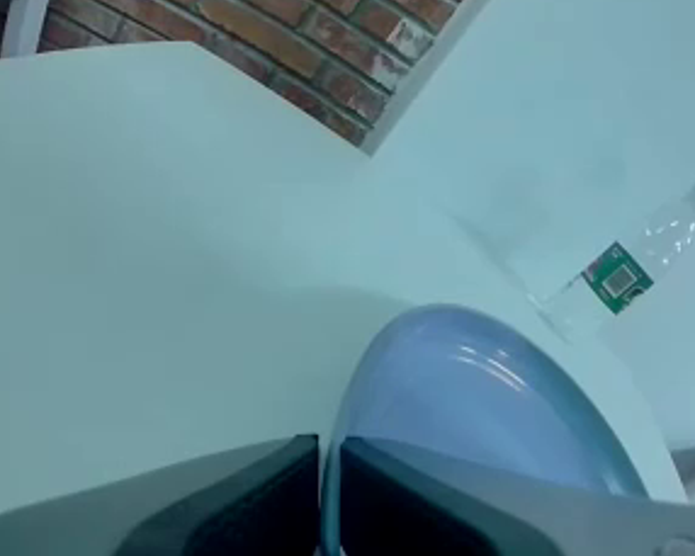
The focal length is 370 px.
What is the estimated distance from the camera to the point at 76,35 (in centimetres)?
51.1

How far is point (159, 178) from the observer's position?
17.9 centimetres

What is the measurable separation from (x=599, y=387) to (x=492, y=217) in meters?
0.244

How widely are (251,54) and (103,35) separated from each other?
30.2 centimetres

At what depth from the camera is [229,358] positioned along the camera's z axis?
14.1 cm

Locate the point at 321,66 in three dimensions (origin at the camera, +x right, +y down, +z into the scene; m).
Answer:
(-0.038, -0.342, 0.540)

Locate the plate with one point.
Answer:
(479, 396)

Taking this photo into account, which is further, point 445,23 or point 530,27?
point 445,23

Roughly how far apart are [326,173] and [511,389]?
22.7 centimetres

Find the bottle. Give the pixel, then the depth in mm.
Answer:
[623,265], 339 mm

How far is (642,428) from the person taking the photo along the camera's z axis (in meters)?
0.396

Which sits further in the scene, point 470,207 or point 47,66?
point 470,207

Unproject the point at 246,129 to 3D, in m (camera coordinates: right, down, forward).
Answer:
(-0.083, -0.123, 0.282)

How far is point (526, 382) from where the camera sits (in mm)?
228

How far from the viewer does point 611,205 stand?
1.355 ft

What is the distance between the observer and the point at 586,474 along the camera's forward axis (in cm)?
20.2

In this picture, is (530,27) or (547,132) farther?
(547,132)

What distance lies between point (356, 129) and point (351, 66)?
0.345 feet

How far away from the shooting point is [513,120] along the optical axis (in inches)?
14.92
